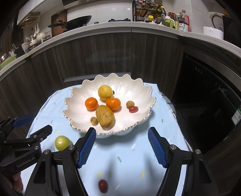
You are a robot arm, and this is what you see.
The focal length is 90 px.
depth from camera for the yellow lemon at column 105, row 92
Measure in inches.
12.2 in.
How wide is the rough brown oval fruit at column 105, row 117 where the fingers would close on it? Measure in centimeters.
4.8 cm.
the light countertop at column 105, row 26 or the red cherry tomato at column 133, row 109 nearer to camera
The red cherry tomato.
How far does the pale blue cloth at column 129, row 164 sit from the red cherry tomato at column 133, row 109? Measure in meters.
0.166 m.
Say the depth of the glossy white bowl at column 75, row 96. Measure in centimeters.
30.6 cm.
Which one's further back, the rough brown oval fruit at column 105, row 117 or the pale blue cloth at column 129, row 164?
The rough brown oval fruit.
